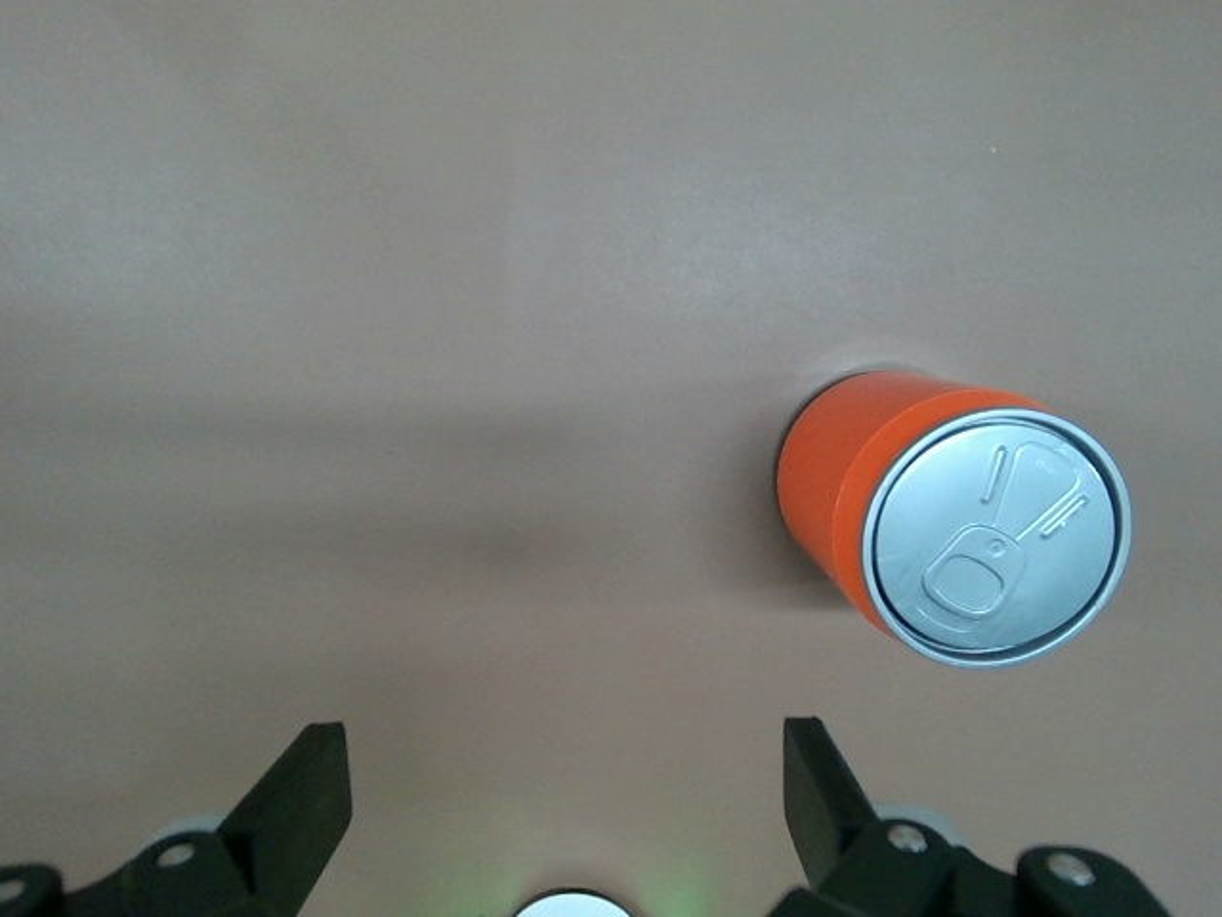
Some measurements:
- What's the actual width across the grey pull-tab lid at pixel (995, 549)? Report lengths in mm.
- Approximately 161 mm.
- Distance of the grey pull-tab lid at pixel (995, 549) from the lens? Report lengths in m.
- Approximately 0.443 m.
